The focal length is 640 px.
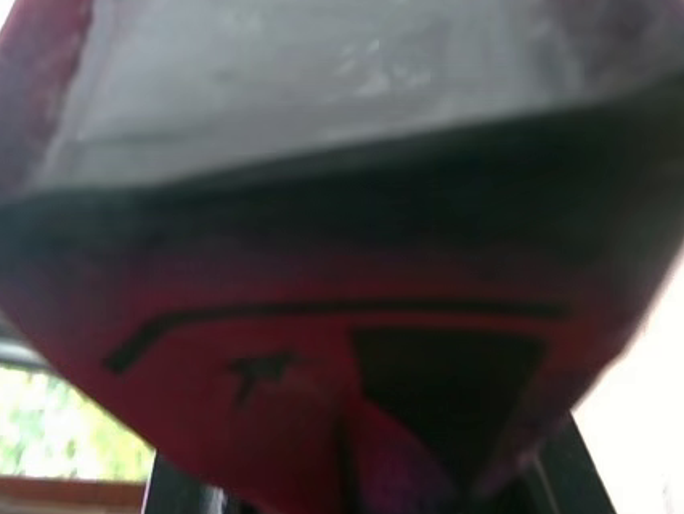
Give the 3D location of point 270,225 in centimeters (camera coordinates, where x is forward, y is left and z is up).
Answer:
(4.6, 0.5, 0.2)

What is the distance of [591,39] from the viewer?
0.05m

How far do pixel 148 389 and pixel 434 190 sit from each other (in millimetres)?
27

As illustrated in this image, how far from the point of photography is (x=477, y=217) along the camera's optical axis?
47 mm

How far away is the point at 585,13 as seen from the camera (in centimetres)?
5.3

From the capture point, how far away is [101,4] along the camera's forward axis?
0.186 feet

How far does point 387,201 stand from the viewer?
0.153 feet

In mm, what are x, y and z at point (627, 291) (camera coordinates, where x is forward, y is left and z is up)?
(53, -23, -3)

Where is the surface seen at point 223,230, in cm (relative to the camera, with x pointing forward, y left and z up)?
(4.6, 0.9, 0.2)

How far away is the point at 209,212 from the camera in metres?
0.04

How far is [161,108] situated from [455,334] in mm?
29

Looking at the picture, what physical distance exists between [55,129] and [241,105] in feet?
0.05

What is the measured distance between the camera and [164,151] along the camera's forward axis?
4.5cm

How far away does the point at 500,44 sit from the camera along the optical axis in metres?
0.05

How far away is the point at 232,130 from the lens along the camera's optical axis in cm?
4.6

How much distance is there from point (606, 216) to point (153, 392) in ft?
0.12

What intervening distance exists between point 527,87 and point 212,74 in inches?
0.95
